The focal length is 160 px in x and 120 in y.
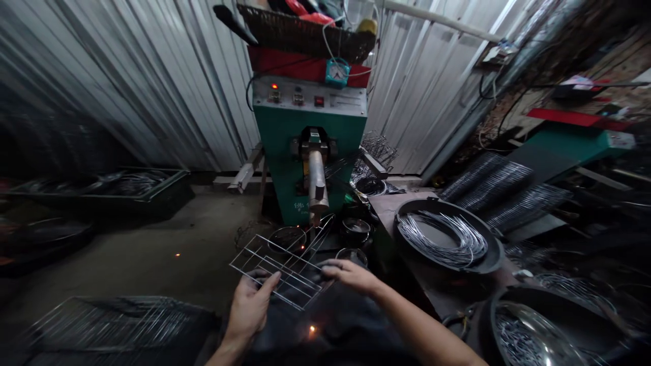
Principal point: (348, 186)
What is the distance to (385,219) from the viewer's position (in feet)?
2.430

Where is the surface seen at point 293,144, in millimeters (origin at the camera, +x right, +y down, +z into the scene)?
(-183, -184, 536)

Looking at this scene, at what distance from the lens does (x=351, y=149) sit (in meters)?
0.630

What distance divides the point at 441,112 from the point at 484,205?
1.110 metres

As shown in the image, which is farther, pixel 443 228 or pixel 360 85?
pixel 443 228

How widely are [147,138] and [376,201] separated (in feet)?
4.901

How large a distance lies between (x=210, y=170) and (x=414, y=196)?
5.322 ft

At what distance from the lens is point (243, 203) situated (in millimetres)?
1393

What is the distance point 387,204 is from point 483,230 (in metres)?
0.411

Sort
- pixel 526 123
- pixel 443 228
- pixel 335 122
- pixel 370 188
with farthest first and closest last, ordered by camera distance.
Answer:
pixel 526 123
pixel 370 188
pixel 443 228
pixel 335 122

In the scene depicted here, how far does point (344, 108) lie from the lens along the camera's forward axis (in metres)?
0.523

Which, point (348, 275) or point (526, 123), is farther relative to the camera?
point (526, 123)

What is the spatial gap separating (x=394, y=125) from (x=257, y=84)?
3.355 ft

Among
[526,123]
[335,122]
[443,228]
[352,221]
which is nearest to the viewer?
[335,122]

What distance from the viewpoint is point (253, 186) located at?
1.496m

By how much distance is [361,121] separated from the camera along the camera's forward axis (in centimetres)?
55.8

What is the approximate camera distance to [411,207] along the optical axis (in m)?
0.779

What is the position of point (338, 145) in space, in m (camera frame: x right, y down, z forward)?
(-0.035, -0.198, 0.596)

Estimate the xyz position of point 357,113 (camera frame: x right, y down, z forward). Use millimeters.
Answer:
(31, -320, 532)

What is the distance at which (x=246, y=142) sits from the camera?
1.164 metres

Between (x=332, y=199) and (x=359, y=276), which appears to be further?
(x=332, y=199)

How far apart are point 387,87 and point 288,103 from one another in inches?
32.83

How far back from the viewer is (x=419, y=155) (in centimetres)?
161.0
